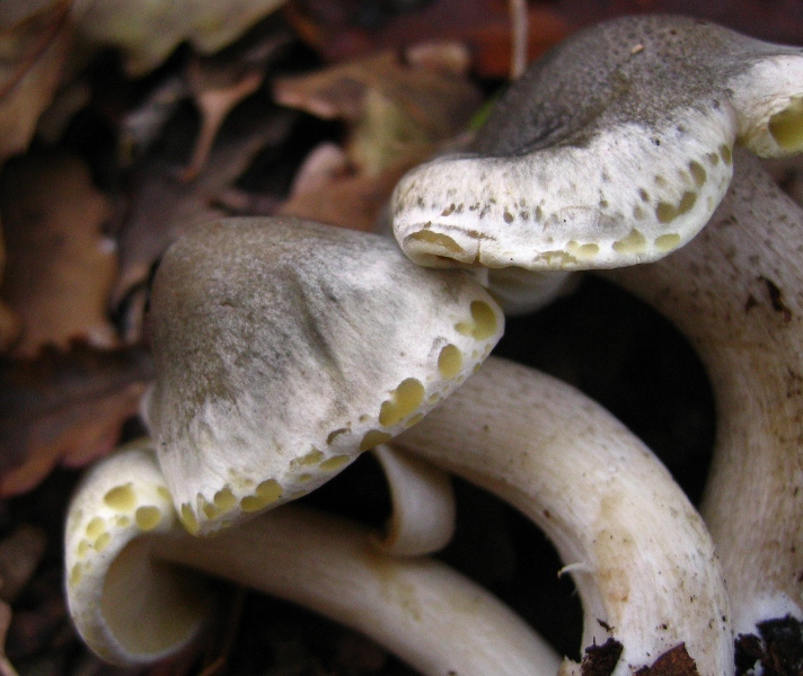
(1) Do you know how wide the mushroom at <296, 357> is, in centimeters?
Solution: About 4.3 cm across.
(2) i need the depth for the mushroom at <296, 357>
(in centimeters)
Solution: That's 12.4 cm.
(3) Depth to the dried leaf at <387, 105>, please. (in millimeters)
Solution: The camera is 203 mm from the dried leaf at <387, 105>.
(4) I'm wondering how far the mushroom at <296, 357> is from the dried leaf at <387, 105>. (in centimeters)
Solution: Looks like 9.3 cm.
